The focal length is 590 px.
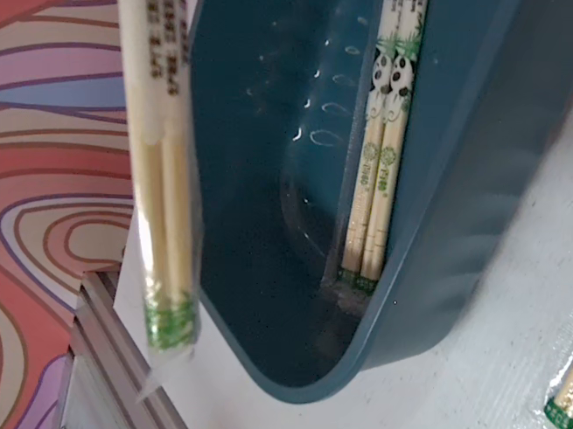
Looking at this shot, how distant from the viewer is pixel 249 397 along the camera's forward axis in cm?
35.2

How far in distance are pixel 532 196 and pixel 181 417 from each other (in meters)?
0.29

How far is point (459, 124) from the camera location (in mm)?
156

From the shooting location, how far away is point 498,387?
0.21 metres

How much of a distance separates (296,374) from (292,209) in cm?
11.9

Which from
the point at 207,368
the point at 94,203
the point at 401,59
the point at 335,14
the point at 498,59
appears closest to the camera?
the point at 498,59

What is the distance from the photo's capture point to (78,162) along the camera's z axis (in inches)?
20.97

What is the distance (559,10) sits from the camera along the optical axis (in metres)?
0.16

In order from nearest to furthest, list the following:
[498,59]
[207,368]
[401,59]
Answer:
[498,59]
[401,59]
[207,368]

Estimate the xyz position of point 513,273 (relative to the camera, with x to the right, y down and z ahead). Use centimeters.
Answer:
(8.5, 2.1, 20.9)

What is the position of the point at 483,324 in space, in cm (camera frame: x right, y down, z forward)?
(7.7, 4.0, 21.8)

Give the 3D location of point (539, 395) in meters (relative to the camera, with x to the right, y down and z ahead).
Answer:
(0.090, 0.061, 0.193)

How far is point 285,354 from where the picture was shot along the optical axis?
0.23m

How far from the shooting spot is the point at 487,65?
15.0 cm

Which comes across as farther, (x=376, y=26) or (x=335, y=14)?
(x=335, y=14)

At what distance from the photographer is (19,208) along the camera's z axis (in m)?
0.53

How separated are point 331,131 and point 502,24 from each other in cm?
15.8

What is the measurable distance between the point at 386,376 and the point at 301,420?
68 mm

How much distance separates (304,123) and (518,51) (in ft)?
0.57

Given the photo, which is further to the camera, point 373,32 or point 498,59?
point 373,32

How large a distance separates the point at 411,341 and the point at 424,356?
4.5 centimetres

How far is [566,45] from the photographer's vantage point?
0.548 feet

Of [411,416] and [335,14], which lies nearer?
[411,416]
